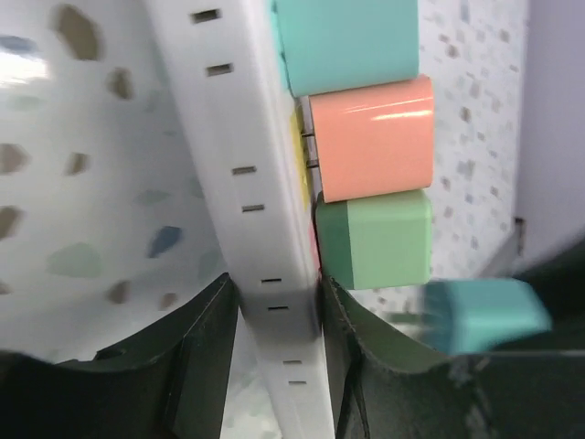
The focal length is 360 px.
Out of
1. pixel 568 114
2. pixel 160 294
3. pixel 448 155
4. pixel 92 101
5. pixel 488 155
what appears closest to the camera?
pixel 92 101

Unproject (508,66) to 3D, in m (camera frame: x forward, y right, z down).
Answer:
(0.462, 0.276, -0.205)

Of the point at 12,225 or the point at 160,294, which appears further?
the point at 160,294

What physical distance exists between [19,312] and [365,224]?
13.4cm

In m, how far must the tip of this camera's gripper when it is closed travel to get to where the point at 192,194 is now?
0.063

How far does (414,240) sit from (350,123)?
5.1 centimetres

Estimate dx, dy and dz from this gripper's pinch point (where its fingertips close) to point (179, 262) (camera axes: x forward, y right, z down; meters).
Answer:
(0.027, -0.050, -0.005)

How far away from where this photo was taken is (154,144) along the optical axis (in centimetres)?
15.7

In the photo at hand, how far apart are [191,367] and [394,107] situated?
96mm

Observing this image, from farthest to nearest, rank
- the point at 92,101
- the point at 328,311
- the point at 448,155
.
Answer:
1. the point at 448,155
2. the point at 92,101
3. the point at 328,311

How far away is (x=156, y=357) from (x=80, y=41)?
12.5 centimetres

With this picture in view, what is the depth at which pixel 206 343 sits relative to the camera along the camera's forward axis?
0.093m

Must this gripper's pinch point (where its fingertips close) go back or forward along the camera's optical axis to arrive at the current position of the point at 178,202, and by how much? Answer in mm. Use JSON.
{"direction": "forward", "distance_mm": 22}

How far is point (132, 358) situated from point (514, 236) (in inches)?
26.55

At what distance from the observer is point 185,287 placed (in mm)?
180

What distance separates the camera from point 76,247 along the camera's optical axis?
0.465 feet

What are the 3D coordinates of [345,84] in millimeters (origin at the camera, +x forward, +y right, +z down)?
(113, 15, -44)

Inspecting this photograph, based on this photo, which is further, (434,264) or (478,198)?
(478,198)

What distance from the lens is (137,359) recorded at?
0.219 ft

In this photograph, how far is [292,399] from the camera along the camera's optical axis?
0.153 m

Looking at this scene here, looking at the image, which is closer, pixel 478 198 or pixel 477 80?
pixel 477 80

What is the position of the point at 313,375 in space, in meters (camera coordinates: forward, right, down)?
(0.146, 0.006, 0.063)

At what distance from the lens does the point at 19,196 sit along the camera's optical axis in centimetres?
12.6

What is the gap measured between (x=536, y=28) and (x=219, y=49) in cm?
58.5

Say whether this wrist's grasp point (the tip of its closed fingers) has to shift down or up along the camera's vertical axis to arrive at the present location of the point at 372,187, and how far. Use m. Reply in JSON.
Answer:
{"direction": "up", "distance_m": 0.037}

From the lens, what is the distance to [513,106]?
50.0cm

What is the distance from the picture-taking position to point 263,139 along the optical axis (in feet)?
0.342
